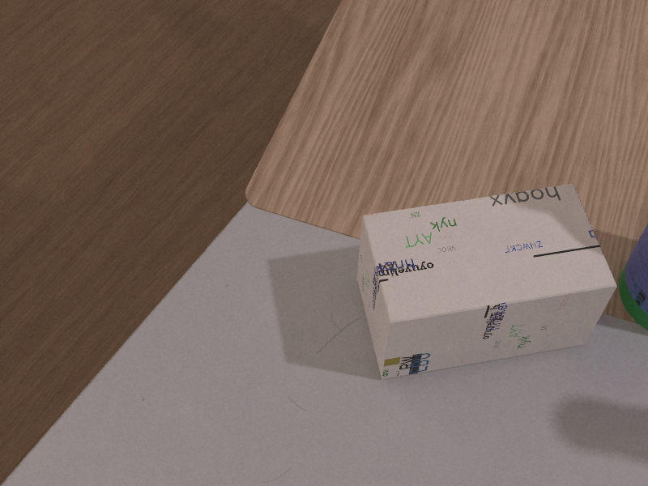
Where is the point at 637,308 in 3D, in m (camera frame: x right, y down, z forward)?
(0.198, 0.041, 0.574)

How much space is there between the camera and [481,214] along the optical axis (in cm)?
53.7

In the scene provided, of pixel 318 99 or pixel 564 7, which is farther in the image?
pixel 564 7

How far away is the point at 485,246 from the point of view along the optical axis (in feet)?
1.721

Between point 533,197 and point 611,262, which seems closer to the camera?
point 533,197

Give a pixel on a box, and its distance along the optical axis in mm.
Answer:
[480,279], 512 mm

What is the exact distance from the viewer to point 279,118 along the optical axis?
1907 mm

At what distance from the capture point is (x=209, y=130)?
188.8 centimetres

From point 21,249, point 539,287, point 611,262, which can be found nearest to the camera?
point 539,287

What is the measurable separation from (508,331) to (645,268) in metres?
0.095

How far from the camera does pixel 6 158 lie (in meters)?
1.842

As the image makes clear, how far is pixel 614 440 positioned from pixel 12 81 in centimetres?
171.4

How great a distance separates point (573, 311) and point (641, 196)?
152 mm

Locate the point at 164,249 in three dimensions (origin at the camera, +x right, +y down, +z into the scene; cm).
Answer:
(-30.2, 1.2, 172.6)

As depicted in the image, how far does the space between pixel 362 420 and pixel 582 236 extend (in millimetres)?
170

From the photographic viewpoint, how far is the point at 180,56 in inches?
78.88

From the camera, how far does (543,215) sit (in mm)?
537

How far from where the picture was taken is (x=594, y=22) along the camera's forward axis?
2.404 ft
